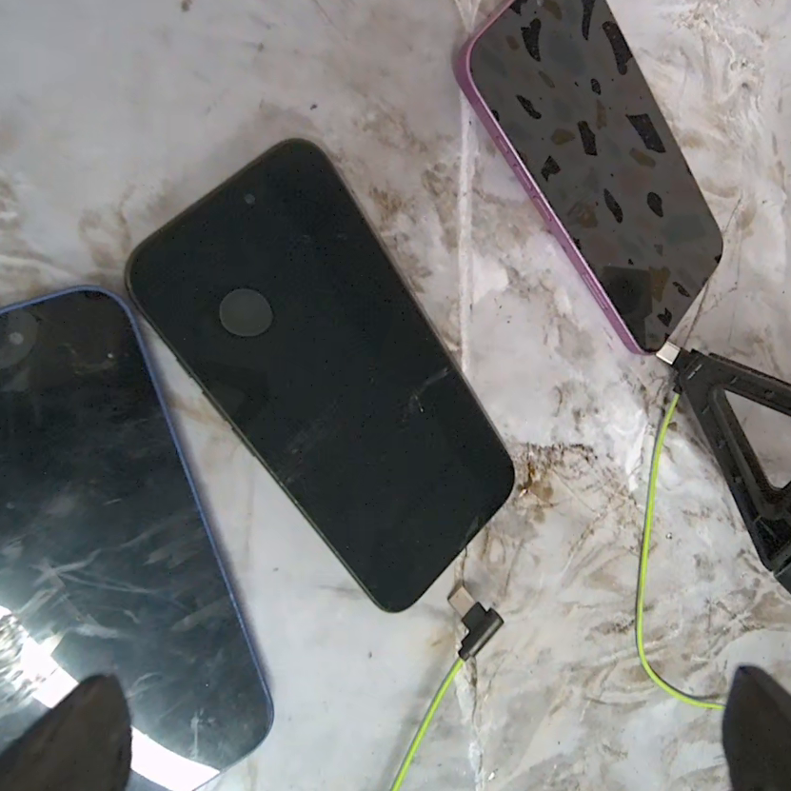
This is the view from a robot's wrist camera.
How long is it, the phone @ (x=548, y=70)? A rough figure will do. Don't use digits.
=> Fourteen centimetres.
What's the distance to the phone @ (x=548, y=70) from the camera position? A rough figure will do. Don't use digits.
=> Twenty-four centimetres.
